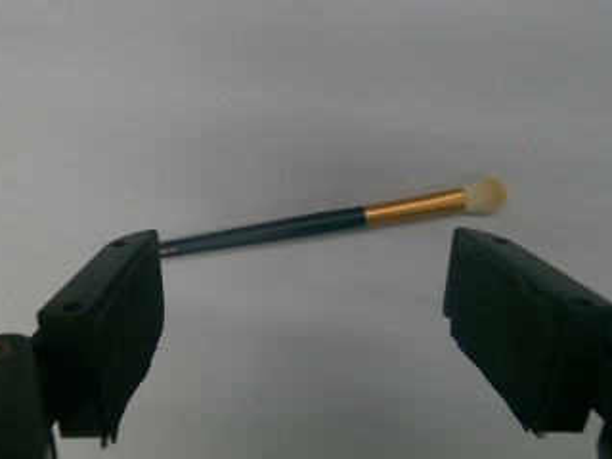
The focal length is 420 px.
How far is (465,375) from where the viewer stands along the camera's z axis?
6.34 inches

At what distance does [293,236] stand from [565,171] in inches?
3.87

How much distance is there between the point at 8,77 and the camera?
0.529 feet

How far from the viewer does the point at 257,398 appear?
166 millimetres

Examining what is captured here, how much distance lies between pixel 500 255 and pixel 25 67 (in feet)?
0.608

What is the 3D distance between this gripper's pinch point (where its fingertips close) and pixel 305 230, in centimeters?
4.1

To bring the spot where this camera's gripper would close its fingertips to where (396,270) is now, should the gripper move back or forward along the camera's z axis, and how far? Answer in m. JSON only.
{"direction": "forward", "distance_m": 0.047}

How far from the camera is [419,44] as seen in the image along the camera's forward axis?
15.3cm

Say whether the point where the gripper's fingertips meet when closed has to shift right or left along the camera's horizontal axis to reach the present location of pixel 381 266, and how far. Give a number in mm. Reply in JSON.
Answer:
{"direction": "right", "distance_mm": 29}

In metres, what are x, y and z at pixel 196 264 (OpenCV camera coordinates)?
(-0.044, 0.014, 0.163)

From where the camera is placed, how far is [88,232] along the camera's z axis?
6.47 inches

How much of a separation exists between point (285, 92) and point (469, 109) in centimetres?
6.7

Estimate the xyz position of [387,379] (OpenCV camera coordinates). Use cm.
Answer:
(3.1, 5.8, 16.2)

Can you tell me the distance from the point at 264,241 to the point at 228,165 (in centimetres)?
3.3

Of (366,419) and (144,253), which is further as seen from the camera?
(366,419)

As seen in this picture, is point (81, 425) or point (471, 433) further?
point (471, 433)

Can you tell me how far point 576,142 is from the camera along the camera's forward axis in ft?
0.502

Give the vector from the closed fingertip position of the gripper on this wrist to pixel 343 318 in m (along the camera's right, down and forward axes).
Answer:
(0.015, 0.028, 0.049)

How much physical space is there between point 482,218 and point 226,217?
0.095m

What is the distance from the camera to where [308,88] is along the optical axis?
0.156m

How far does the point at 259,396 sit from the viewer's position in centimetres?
16.6

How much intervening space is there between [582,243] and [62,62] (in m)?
0.209

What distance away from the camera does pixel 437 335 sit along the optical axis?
0.526ft

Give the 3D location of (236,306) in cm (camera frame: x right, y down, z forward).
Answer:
(-2.8, 3.1, 16.4)
